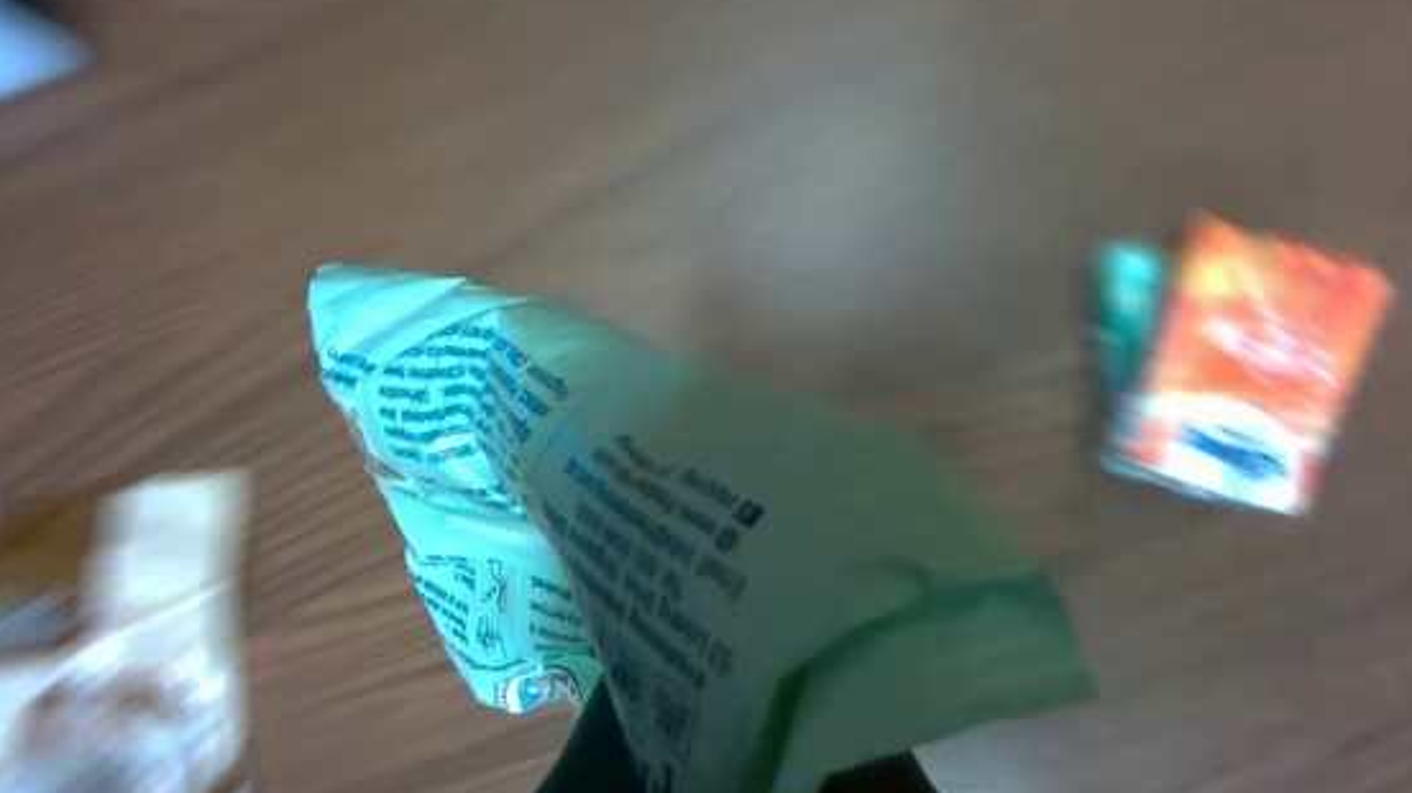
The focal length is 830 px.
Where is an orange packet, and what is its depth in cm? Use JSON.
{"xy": [1229, 415], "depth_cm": 25.3}
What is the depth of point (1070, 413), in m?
0.29
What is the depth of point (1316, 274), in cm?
23.9
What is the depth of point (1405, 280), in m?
0.28
